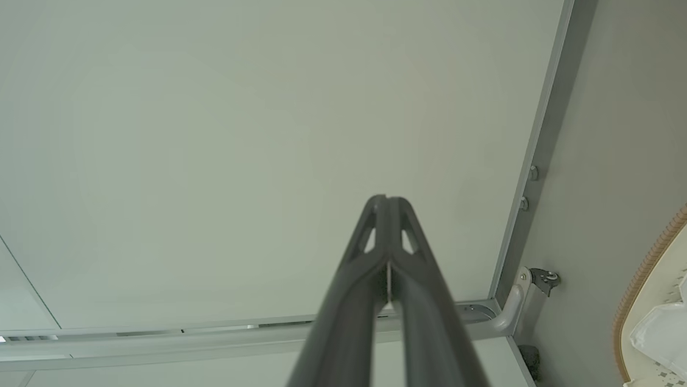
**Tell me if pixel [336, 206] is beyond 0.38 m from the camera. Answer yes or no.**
yes

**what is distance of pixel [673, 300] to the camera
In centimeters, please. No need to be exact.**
39 cm

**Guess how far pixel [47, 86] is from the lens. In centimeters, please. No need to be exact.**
65 cm

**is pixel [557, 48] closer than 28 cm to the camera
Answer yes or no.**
no

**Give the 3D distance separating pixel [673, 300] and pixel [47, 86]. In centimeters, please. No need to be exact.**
99 cm

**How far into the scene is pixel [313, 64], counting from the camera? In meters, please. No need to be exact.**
0.66 m

